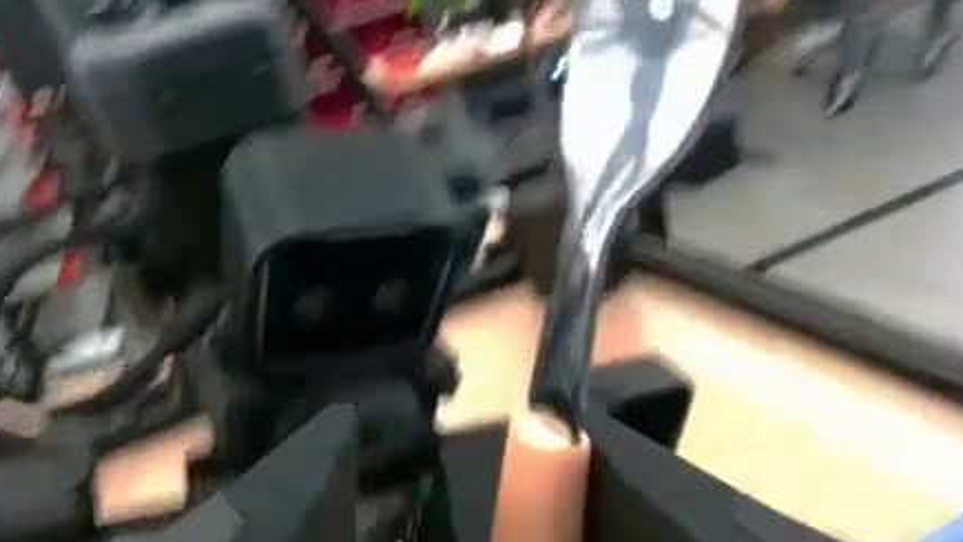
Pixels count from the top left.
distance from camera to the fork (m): 0.11
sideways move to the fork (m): right: 0.03
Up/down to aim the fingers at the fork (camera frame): up
